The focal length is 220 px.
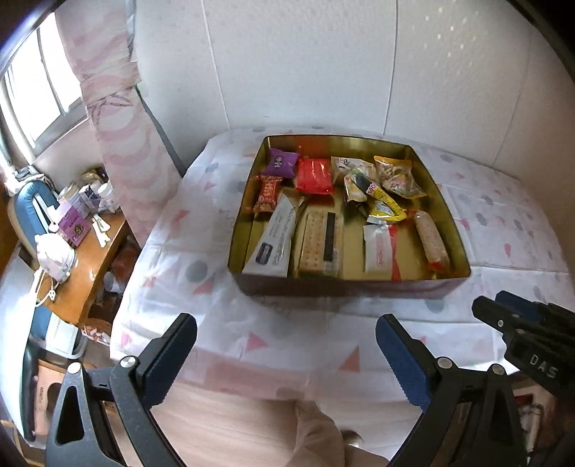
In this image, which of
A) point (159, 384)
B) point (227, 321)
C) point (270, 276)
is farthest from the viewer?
point (227, 321)

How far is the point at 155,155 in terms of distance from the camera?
1.203 ft

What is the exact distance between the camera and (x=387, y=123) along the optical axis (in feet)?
1.394

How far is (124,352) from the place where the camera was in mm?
207

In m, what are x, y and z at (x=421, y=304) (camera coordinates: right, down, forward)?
(0.164, 0.066, 0.224)

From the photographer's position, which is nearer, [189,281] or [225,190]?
[189,281]

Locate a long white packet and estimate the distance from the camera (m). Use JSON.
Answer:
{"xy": [275, 236], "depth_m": 0.258}

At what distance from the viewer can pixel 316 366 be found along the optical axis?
0.647ft

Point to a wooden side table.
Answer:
(83, 252)

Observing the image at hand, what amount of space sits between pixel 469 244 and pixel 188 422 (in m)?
1.167

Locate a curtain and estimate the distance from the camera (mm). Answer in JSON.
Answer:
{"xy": [118, 118], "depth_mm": 252}

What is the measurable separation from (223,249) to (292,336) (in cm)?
14.5

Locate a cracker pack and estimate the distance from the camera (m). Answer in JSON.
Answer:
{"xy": [320, 240], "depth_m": 0.256}

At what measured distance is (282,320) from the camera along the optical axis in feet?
0.748

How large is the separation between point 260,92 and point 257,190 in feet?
0.944

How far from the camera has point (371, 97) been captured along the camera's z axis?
0.382 m

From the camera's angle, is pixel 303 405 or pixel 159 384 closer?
pixel 159 384

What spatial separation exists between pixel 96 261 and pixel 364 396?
812mm

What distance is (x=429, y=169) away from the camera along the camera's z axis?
1.207 ft

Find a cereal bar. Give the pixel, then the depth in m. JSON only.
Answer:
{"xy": [431, 242], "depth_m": 0.238}

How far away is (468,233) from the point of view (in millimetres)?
275

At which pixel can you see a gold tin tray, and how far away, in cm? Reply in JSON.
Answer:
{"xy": [458, 244], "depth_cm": 21.4}

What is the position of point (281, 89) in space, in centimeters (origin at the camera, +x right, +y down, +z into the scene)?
(-0.9, -36.1, 40.2)
